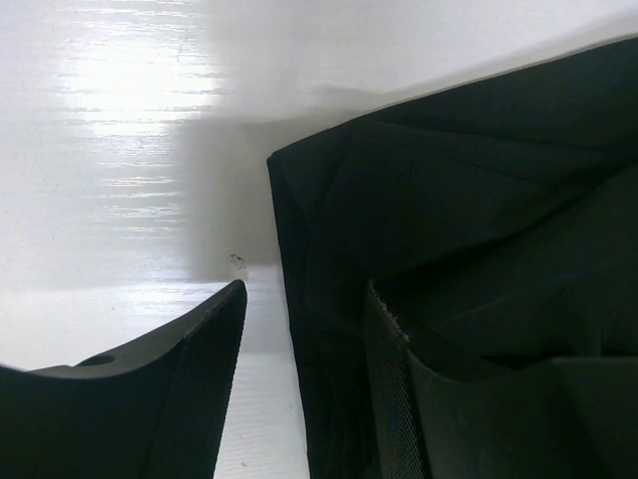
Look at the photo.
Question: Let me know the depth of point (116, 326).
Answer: 158 millimetres

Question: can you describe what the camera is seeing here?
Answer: a piece of dark cloth lies on a shiny white surface, with one corner pointing toward the middle of the view. two dark gripper fingers reach in from the bottom, and light reflects off the surface at the upper left. there's also a small dark mark on the surface near the left finger.

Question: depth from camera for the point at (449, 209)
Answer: 153 millimetres

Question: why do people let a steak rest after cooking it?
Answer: resting helps the meat hold on to its juices when you cut it.

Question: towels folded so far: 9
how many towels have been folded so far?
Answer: 9 towels have been folded so far.

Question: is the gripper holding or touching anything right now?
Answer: nothing clearly gripped; one finger is over the dark cloth

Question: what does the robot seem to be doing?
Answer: probably handling or folding a dark cloth

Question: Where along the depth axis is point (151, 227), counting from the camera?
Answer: 144 millimetres

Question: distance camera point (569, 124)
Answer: 146 millimetres

